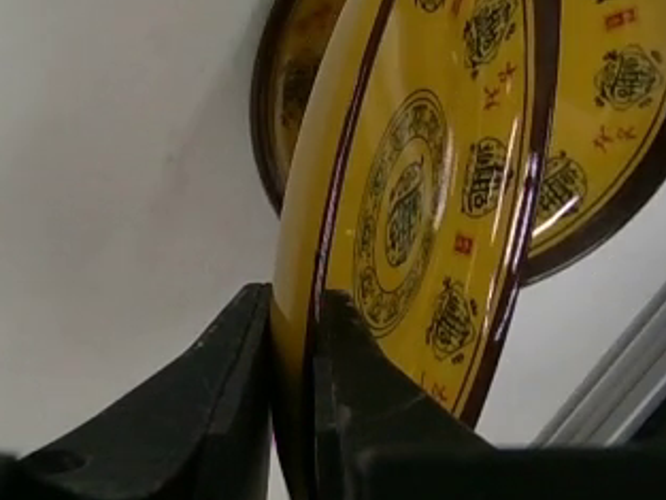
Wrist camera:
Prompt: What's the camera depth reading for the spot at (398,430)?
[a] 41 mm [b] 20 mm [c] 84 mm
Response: c

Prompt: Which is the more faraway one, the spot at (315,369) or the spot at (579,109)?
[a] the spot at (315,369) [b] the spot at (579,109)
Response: b

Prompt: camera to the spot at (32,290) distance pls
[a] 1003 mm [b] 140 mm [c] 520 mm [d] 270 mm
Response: d

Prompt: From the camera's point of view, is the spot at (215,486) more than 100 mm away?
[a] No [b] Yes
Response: a

